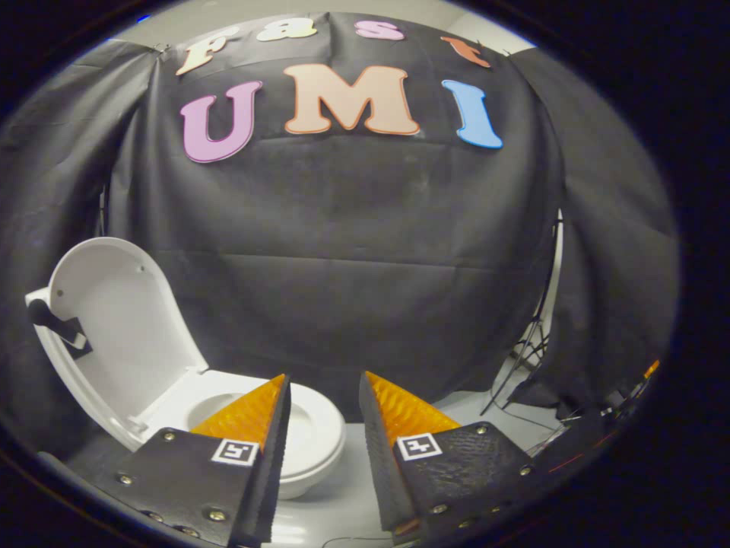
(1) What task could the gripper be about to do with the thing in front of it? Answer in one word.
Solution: Closing
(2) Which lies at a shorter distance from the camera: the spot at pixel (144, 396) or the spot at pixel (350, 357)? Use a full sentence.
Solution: When the spot at pixel (144, 396) and the spot at pixel (350, 357) are compared by distance to the camera, the closer is the spot at pixel (144, 396).
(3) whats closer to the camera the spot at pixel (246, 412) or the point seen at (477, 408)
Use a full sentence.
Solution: Depth-wise, of the spot at pixel (246, 412) and the point seen at (477, 408), the nearer is the spot at pixel (246, 412).
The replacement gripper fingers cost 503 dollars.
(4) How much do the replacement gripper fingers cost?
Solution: The replacement gripper fingers cost 503 dollars.
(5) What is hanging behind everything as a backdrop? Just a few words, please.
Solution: Dark, wrinkled fabric curtains
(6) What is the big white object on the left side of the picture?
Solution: It is a white toilet with its lid raised.
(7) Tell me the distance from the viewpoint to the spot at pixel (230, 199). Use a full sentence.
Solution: The range from the camera to the spot at pixel (230, 199) is 607 millimetres.
